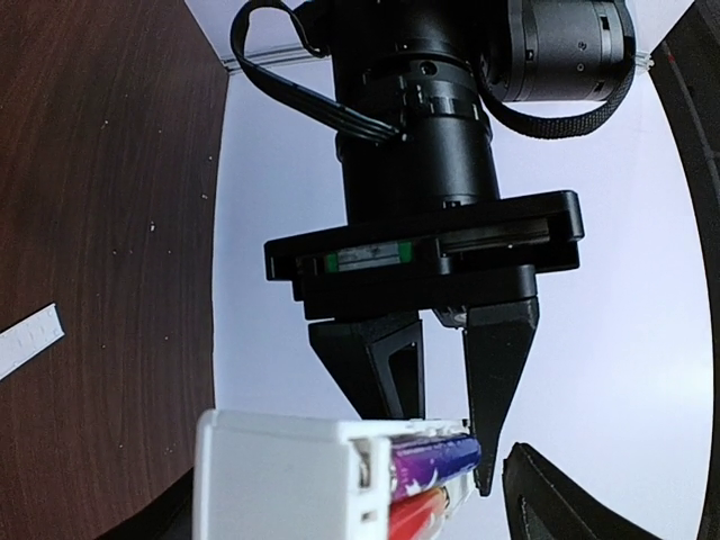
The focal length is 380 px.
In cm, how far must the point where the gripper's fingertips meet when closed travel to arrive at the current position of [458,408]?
51.6

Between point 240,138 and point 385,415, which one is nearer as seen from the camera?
point 385,415

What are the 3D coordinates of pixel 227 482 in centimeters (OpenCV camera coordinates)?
(-1.7, 2.6, 3.9)

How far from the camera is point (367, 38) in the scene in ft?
0.391

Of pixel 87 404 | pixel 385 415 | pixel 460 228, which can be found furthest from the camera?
pixel 87 404

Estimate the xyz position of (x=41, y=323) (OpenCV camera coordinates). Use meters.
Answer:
(-0.259, 0.045, 0.226)

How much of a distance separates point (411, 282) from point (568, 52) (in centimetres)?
10.9

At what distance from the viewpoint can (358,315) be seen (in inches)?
4.35

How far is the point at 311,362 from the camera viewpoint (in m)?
0.576

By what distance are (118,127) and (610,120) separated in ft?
2.715

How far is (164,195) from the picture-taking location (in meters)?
0.442

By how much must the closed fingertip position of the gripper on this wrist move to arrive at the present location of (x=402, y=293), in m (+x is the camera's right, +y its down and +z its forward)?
(0.009, -0.047, 0.014)

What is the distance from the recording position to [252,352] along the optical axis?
57.9 centimetres

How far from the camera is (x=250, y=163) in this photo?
25.02 inches

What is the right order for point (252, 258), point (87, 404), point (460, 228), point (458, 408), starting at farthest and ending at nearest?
1. point (252, 258)
2. point (458, 408)
3. point (87, 404)
4. point (460, 228)

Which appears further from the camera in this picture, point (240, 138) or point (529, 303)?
point (240, 138)

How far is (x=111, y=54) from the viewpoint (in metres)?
0.305

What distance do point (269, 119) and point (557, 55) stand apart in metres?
0.619

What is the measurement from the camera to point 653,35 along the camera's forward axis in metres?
0.543

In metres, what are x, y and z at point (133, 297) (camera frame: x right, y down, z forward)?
(-0.256, 0.033, 0.367)

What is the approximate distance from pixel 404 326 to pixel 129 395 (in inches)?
13.81

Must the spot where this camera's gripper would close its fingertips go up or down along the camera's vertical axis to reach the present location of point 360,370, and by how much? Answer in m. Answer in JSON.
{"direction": "up", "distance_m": 0.022}

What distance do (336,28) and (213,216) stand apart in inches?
20.48

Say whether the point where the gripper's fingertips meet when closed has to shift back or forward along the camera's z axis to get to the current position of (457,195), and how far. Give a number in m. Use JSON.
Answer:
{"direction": "forward", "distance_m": 0.021}

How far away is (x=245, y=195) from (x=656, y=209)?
30.45 inches

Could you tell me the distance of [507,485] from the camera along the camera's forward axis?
8.9 cm

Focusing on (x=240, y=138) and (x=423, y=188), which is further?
(x=240, y=138)
